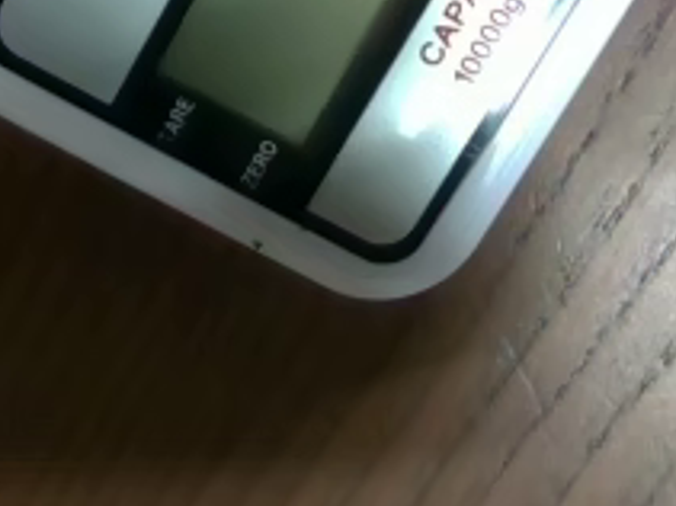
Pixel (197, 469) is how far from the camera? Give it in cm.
Approximately 15.0 cm.

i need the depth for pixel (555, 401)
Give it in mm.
148 mm from the camera.

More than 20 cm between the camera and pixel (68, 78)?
no

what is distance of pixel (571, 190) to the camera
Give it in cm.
I'd estimate 13.9 cm.

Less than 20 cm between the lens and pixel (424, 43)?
yes

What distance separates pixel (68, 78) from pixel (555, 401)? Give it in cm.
That's roughly 8.0 cm.

